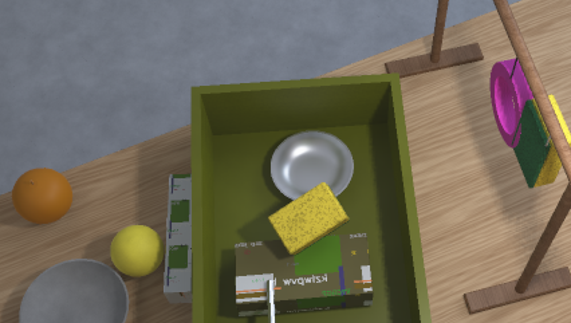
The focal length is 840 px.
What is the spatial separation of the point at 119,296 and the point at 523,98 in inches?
24.22

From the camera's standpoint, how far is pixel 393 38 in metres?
2.384

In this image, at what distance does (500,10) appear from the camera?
97.2cm

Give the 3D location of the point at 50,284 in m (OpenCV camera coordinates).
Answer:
(-0.327, 0.174, 1.211)

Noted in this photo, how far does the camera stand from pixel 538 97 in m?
0.912

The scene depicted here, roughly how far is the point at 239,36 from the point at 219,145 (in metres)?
1.149

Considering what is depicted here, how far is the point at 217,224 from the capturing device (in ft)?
4.109

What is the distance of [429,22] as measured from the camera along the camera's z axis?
2.402 m

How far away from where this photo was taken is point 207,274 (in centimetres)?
112.8

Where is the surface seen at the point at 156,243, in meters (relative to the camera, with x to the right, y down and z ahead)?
(-0.178, 0.114, 1.186)

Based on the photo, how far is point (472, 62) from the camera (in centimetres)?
136.0

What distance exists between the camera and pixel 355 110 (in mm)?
1278

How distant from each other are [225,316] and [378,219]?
0.868ft

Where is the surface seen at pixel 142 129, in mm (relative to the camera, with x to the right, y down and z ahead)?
(-375, -83, 2294)

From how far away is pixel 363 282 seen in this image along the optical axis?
3.745 feet
